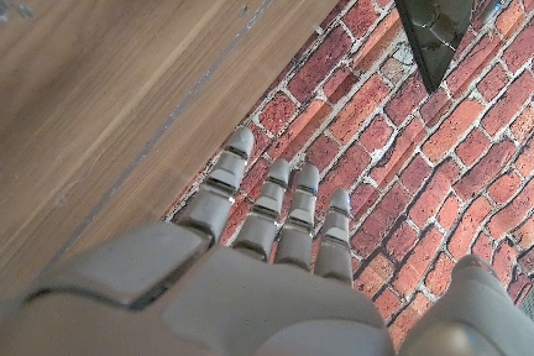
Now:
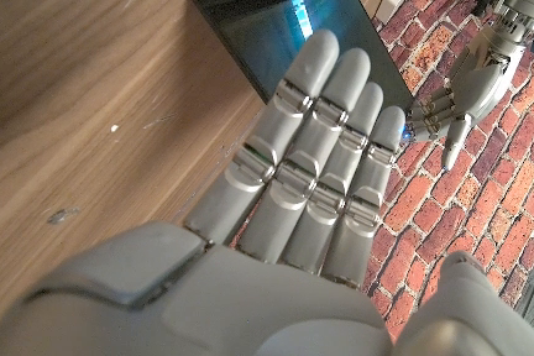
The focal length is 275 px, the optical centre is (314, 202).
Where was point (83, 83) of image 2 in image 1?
out of view
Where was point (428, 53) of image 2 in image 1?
out of view
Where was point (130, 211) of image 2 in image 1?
[122, 61]
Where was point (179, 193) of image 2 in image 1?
[190, 63]
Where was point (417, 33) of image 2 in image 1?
out of view
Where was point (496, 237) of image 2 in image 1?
out of view
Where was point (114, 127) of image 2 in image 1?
out of view
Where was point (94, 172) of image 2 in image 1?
out of view
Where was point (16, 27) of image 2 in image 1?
out of view
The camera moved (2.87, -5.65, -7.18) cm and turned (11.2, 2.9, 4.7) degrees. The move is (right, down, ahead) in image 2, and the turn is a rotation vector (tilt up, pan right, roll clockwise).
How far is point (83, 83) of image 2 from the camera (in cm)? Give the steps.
Same point in image 1: out of view, so can't triangulate
Depth by eye ≈ 16.3 cm
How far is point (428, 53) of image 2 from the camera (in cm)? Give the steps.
Same point in image 1: out of view, so can't triangulate
Depth by eye ≈ 89.7 cm
